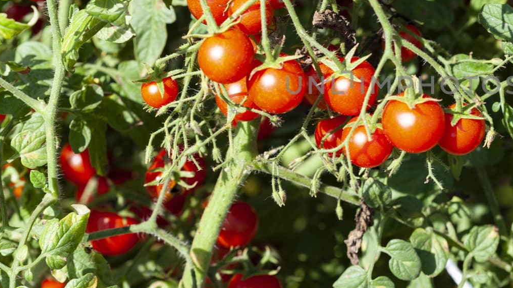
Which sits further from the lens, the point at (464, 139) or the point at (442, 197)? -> The point at (442, 197) is deeper.
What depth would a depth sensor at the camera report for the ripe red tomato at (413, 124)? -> Somewhere near 47.9 centimeters.
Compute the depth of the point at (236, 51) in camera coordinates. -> The point at (236, 51) sits about 46.6 centimeters away.
